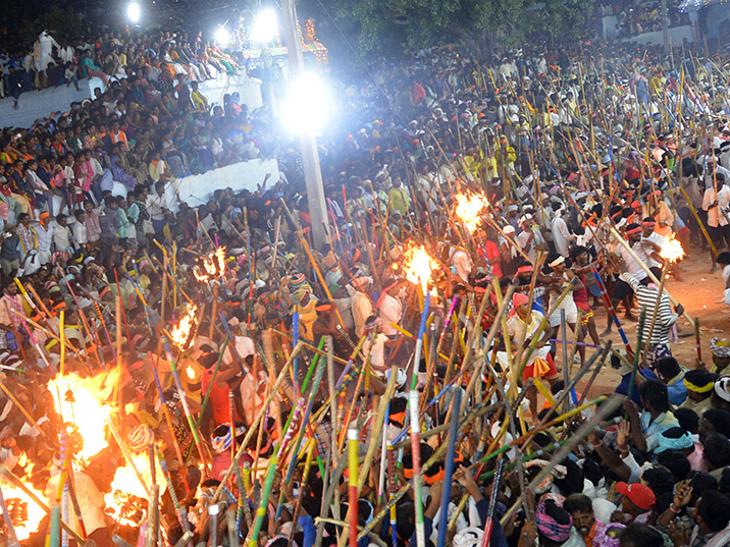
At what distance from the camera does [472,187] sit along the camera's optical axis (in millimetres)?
13522

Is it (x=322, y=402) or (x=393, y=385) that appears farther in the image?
(x=322, y=402)

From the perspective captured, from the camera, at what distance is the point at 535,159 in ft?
52.8

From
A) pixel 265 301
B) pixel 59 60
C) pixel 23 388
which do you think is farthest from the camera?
pixel 59 60

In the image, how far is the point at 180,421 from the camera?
650 cm

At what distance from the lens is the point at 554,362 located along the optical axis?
7164 millimetres

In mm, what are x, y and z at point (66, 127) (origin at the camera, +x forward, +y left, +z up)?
(14383, 5001, 2453)

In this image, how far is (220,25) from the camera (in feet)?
94.2

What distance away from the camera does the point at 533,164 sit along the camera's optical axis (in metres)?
13.8

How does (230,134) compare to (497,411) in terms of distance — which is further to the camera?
(230,134)

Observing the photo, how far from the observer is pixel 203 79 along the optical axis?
19.4m

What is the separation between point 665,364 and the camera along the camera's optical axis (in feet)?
19.3

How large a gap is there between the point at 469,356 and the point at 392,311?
3.04m

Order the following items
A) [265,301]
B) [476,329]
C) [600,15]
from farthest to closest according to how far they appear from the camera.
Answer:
[600,15]
[265,301]
[476,329]

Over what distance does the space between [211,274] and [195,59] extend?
1124 cm

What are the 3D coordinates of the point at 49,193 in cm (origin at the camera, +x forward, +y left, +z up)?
(1255, 465, 120)

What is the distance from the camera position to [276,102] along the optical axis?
65.1 feet

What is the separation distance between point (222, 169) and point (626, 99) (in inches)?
403

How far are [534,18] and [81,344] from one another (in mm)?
23643

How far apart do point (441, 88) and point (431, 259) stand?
17.4m

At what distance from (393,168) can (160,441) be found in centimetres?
1068

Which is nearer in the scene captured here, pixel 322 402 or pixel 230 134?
pixel 322 402

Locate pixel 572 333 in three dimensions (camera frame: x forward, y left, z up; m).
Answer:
(7.98, -1.83, -0.54)
